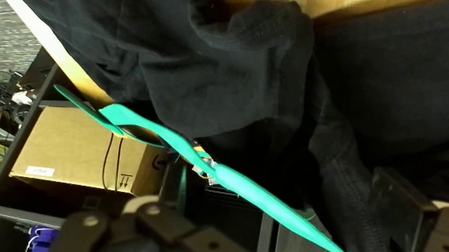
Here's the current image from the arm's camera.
Depth to the crumpled black cloth seen at [226, 77], please. Measure in centimeters. Digits only.
28.4
What's the distance to the spot at pixel [39, 180] from the camera position, in centimeters? Digits only.
109.4
The spot at pixel [264, 62] vs the spot at pixel [106, 17], which is nearer the lens?
spot at pixel [264, 62]
